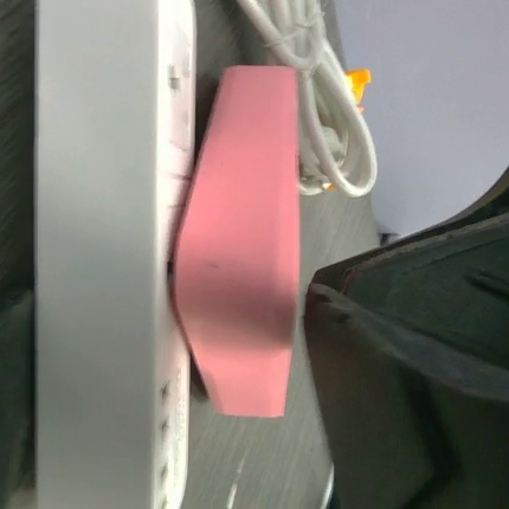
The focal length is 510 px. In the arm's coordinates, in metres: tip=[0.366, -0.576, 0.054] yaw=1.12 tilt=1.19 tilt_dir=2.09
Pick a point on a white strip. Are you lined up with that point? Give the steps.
White strip: pixel (105, 237)
Spot straight below the gripper: (170, 289)
Offset right in the picture ≈ -0.032 m
Offset up in the picture ≈ 0.017 m
Picture right, in the arm's axes = (cos(yaw), sin(yaw)) = (cos(1.12), sin(1.12)) = (0.436, 0.900)
Picture up, in the arm's axes = (-sin(yaw), cos(yaw)) = (-0.900, 0.436)
Move = offset right × picture right + offset up × picture up = -0.032 × (0.436, 0.900) + 0.017 × (-0.900, 0.436) = (-0.029, -0.021) m
New position = tip + move = (0.366, -0.576) + (-0.029, -0.021) = (0.337, -0.597) m
Length of the move = √((-0.029)² + (-0.021)²) = 0.036 m
Lined up (within 0.02 m)? 0.036 ≥ 0.02, so no
